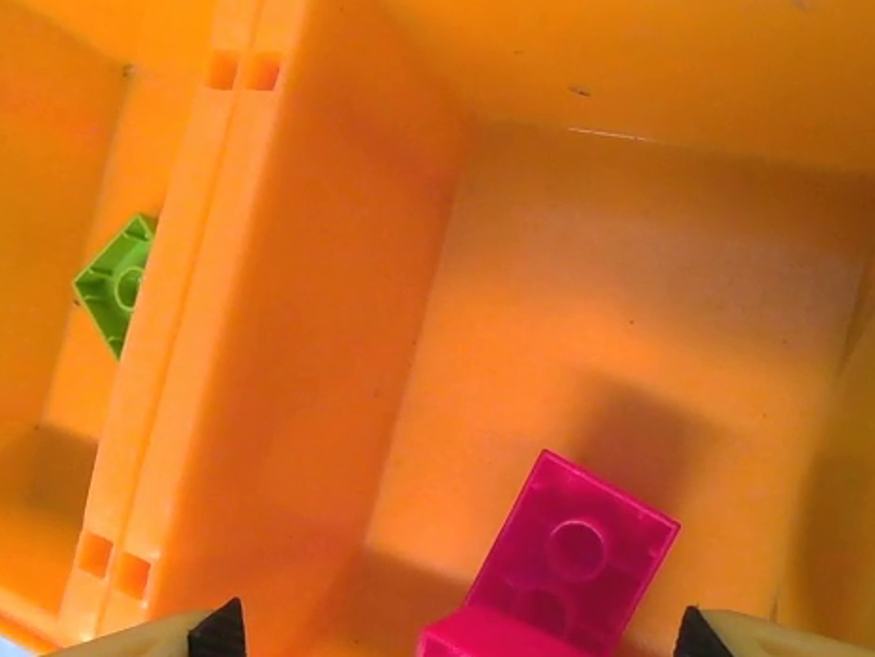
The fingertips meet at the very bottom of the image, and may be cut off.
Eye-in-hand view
So is the light green lego at (x=117, y=284) closer to the fingertips, or the red lego at (x=557, y=633)?
Answer: the red lego
